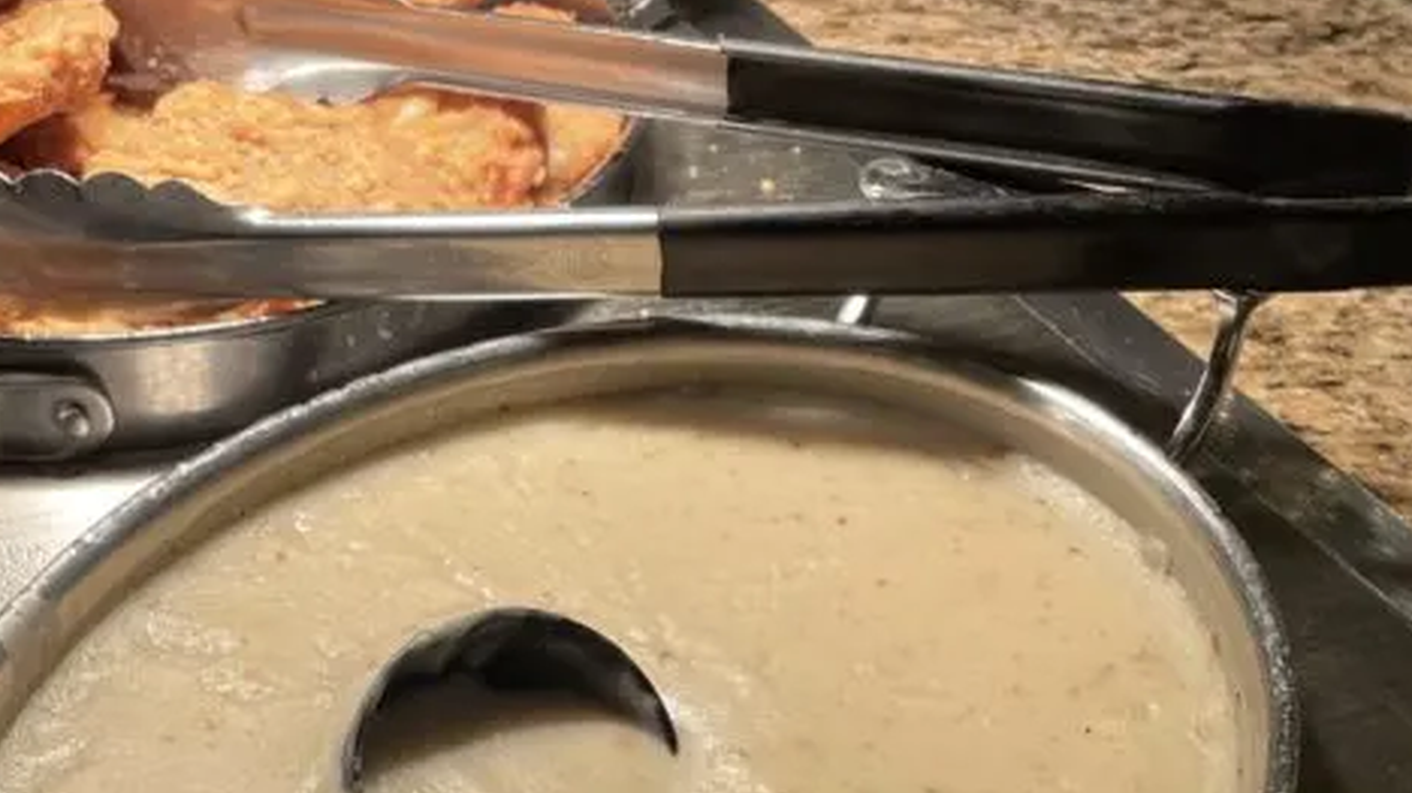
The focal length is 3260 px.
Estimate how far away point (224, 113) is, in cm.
71.0
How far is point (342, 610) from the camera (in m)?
0.579
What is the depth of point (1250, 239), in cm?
62.4
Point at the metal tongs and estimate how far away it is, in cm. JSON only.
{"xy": [936, 233], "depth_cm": 62.0}
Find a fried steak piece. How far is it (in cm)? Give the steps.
Position in the image: (309, 146)
Edge pixels: (25, 140), (544, 158)
Size in pixels = √((544 - 25)² + (158 - 140)²) = 519 px
Real size ≈ 11.2 cm
Depth = focal length × real size / size in pixels = 3260 × 11.2 / 519 = 70.4 cm
